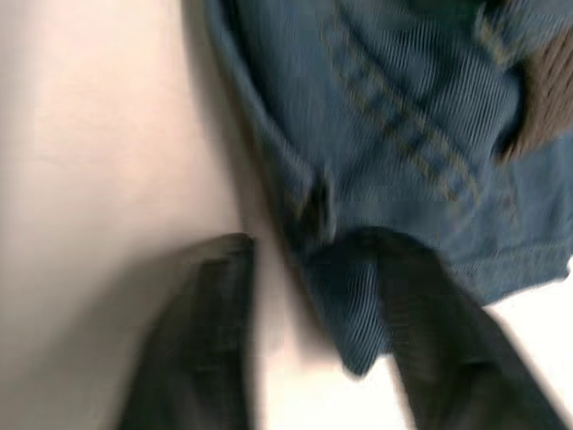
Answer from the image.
how far away is the spot at pixel x=217, y=87 from the camera in this shot
Measure in cm. Return JSON.
=> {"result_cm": 9.6}
Could you estimate how far the spot at pixel x=292, y=376 is from the camera in cm? Return JSON.
=> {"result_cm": 10.6}
I want to know how far the spot at pixel x=24, y=247 is from the camera. Measure in cm. Return JSON.
=> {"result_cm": 7.6}
Of the two, the spot at pixel x=485, y=314 and the spot at pixel x=159, y=232, which is closest to the camera? Return JSON.
=> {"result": "spot at pixel x=485, y=314"}
